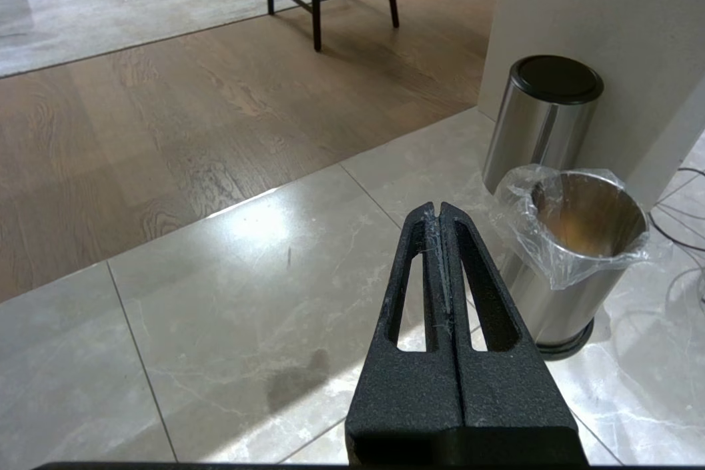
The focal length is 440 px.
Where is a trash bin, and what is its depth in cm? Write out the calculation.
Position in the image: (555, 87)
Opposite edges: (498, 116), (582, 140)
Size in pixels = √((582 - 498)² + (140 - 116)²) = 87 px
Actual size ≈ 19.7 cm
Depth = focal length × actual size / size in pixels = 440 × 19.7 / 87 = 99.6 cm
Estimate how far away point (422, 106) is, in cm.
143.7
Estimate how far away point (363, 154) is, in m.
1.261
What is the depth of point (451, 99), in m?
1.466
